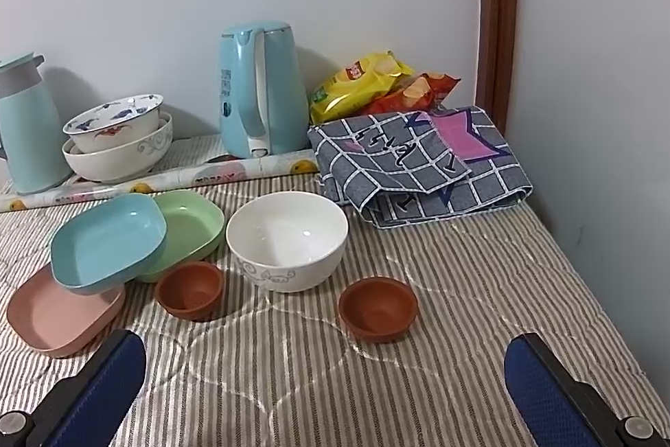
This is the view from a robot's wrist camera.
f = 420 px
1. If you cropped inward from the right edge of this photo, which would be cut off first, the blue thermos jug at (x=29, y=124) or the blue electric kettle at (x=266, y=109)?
The blue electric kettle
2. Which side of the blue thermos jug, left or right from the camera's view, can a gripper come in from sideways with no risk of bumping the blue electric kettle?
Left
